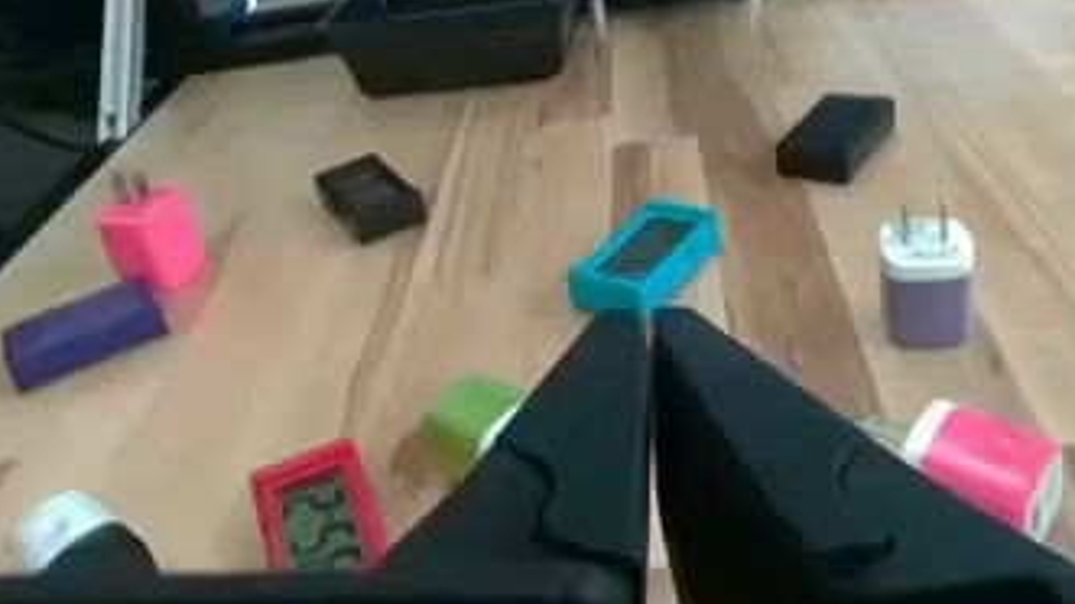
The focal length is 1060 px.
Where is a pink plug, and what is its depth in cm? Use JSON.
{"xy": [147, 225], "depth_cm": 47.4}
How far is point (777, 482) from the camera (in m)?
0.068
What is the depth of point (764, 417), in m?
0.079
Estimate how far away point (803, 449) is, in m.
0.073
